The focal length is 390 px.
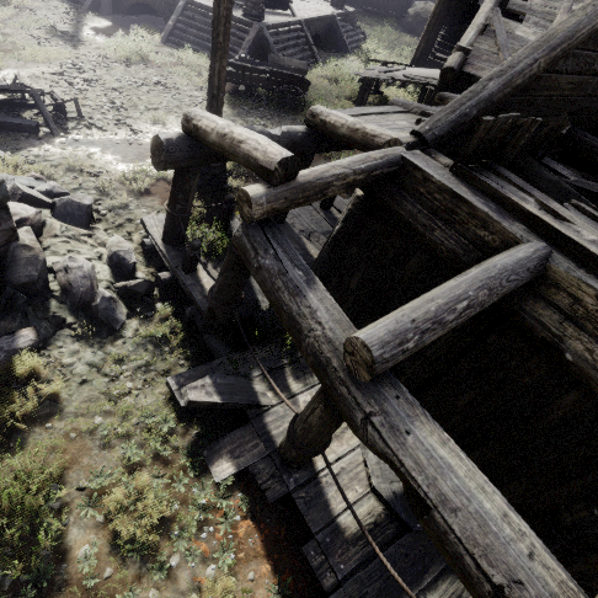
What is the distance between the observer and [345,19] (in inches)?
897

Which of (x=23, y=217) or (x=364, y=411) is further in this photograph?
(x=23, y=217)

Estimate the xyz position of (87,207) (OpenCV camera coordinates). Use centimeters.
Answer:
(-399, -174, 728)

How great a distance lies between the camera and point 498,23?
45.6ft

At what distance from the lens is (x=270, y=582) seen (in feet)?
14.2

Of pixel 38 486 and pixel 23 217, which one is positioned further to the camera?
pixel 23 217

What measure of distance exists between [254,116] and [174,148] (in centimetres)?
858

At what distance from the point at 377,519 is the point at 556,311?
3175 mm

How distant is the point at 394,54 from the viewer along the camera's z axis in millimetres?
24493

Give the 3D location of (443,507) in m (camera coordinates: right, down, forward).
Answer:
(1.07, 1.55, 3.02)

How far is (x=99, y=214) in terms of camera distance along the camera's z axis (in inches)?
319

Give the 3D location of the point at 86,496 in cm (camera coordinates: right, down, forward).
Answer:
(-232, 215, 432)

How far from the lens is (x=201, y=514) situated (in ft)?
14.8

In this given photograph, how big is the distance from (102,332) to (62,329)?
21.8 inches

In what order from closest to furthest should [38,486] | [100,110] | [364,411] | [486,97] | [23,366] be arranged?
[364,411] < [38,486] < [23,366] < [486,97] < [100,110]

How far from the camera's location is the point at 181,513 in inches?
173

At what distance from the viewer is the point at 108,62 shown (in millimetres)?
13771

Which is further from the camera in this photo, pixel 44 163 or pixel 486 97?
pixel 44 163

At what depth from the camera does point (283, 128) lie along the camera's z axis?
6847mm

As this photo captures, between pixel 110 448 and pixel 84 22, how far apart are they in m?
18.9

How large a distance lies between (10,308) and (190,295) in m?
2.50

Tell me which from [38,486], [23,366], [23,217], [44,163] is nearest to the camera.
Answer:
[38,486]

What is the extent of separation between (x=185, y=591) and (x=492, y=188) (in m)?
5.50
